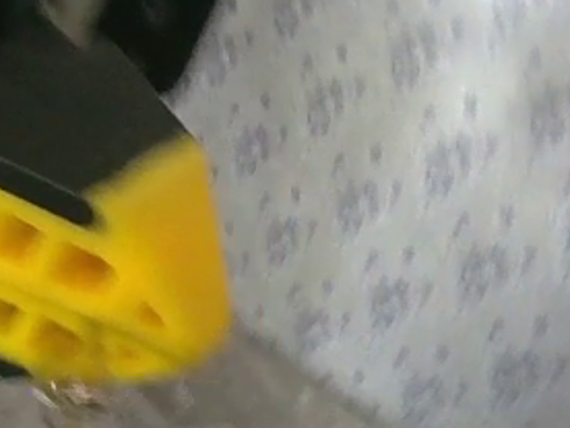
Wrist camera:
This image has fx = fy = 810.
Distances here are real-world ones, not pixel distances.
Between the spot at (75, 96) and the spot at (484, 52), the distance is 0.518 meters.
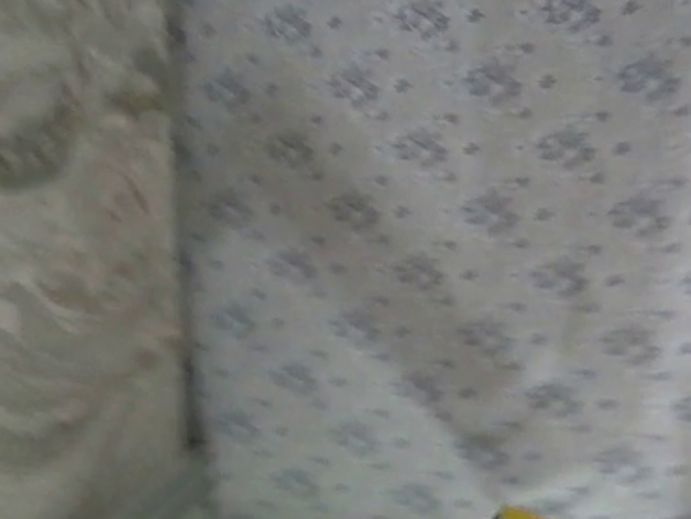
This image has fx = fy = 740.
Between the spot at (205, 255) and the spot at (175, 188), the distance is 0.092 meters.
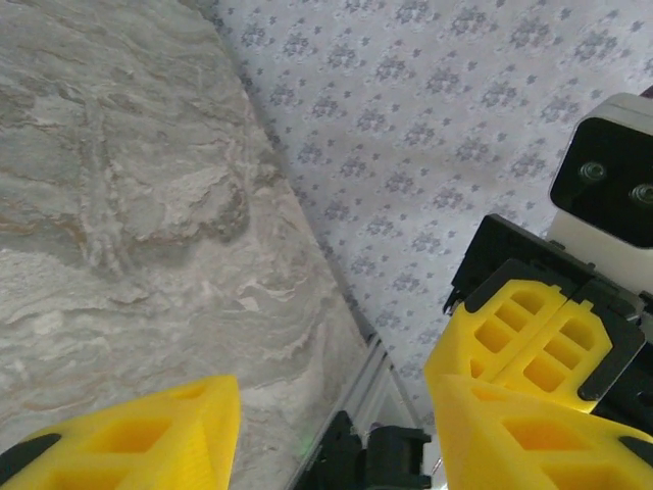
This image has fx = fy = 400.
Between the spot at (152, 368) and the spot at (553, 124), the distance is 0.613 meters.
